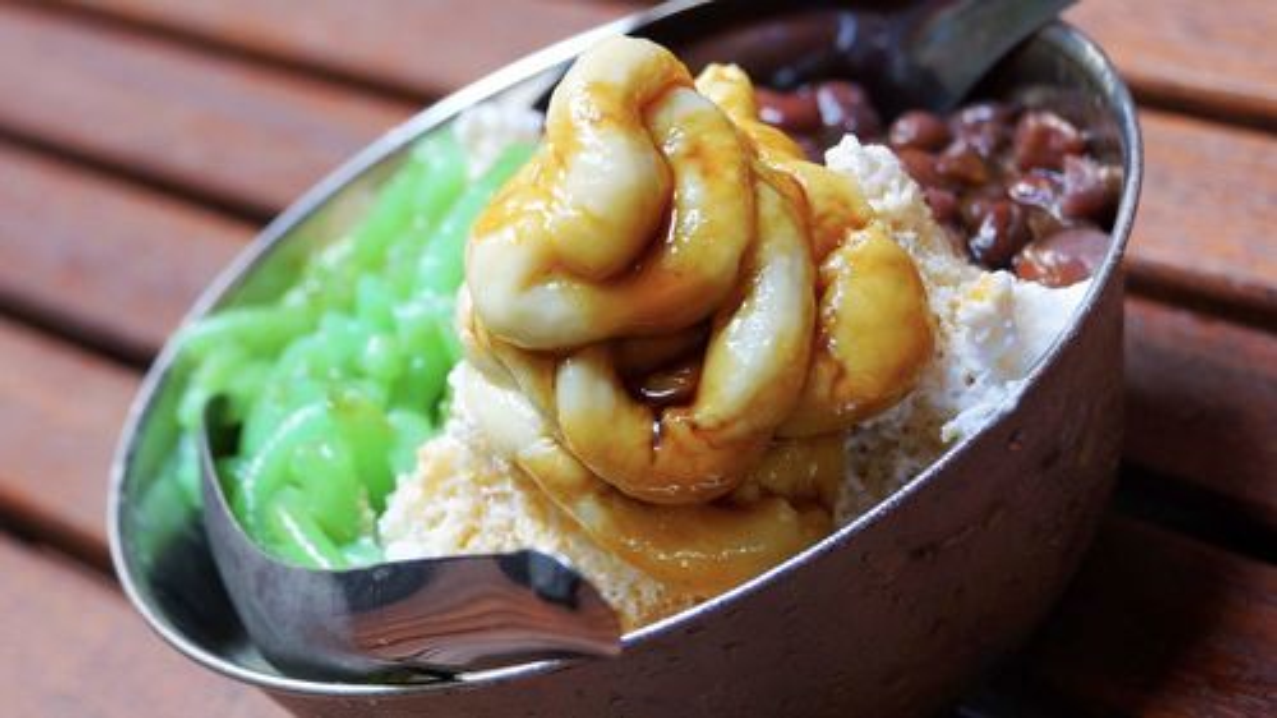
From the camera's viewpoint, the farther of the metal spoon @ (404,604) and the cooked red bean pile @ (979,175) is the cooked red bean pile.
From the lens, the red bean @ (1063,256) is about 34 centimeters away.
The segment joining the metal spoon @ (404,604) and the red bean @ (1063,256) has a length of 10 centimeters.
